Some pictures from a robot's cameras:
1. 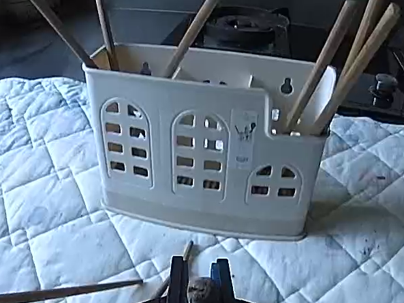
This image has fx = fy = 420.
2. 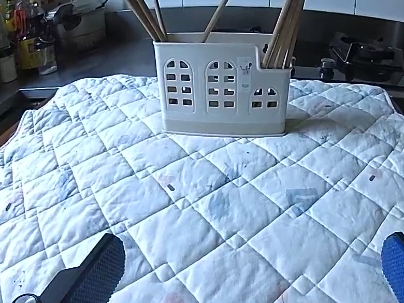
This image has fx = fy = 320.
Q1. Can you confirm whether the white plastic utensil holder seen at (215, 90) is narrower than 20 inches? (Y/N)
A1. Y

